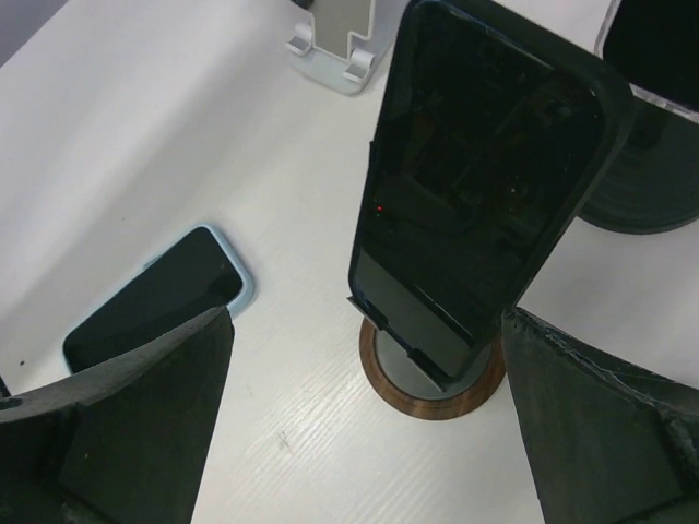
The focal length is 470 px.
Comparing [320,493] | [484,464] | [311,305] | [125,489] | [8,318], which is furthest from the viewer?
[8,318]

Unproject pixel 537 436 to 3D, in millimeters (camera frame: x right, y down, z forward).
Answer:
(47, 43, 115)

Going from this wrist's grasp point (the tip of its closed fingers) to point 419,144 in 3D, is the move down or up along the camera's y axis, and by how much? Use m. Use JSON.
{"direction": "up", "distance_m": 0.058}

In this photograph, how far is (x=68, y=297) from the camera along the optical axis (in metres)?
0.39

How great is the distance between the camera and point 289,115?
0.38 metres

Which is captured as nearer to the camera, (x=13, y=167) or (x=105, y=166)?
(x=105, y=166)

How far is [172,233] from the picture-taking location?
37.8 cm

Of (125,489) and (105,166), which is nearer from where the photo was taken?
(125,489)

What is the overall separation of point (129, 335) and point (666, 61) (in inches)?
13.83

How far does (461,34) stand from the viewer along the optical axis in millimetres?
132

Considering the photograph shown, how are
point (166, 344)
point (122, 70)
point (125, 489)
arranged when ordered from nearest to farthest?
point (125, 489)
point (166, 344)
point (122, 70)

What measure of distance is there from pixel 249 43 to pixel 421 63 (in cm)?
31.6

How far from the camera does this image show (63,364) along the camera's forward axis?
37.1 cm

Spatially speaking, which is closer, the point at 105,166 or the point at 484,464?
the point at 484,464

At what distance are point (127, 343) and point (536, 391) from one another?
311 mm

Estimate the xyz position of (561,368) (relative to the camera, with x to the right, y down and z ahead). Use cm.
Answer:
(4.6, 2.3, 9.9)

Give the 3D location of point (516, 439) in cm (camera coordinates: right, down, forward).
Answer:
(9.6, 10.2, 26.5)

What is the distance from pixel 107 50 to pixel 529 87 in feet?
1.54

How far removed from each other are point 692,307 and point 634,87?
0.15 meters

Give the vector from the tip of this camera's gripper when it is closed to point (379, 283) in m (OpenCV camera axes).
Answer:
(0.009, -0.008, 0.067)

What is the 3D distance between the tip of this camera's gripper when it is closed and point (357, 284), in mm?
83

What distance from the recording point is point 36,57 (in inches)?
19.44

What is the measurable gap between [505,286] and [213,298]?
23.1 centimetres

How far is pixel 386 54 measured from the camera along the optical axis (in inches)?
14.56

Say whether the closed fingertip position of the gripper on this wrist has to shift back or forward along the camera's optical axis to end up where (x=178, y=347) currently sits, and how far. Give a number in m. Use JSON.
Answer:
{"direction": "back", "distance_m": 0.040}

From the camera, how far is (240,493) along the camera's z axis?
30.2 centimetres

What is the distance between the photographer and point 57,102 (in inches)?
18.24
